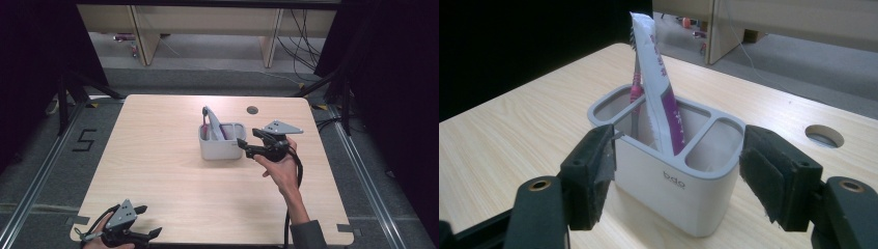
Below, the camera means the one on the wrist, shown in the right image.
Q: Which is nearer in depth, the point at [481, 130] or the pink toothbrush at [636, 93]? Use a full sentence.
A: Checking the point at [481, 130] against the pink toothbrush at [636, 93], the one with less depth is the pink toothbrush at [636, 93].
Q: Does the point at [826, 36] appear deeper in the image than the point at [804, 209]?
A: yes
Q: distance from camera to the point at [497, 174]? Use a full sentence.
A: The point at [497, 174] appears at a camera distance of 31.7 cm.
